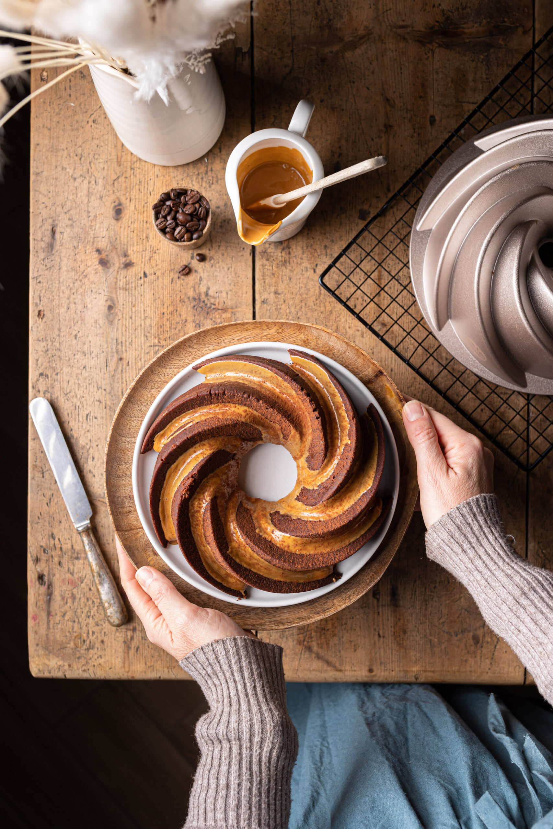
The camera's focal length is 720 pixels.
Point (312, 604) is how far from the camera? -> 68.2cm
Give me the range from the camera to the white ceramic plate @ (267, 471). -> 67.2cm
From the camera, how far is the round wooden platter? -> 69.9cm
